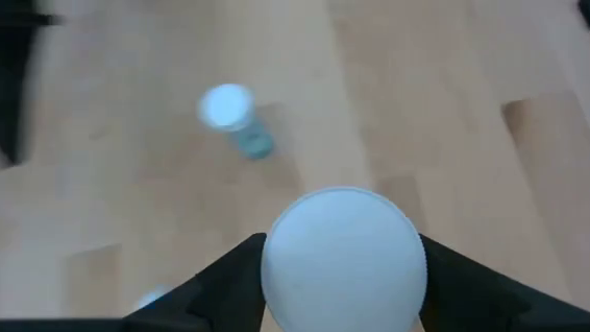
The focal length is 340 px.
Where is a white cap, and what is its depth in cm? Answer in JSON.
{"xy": [343, 259], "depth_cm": 9.0}
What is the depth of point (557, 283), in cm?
19.2
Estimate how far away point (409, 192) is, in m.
0.218
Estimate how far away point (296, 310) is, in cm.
8.8
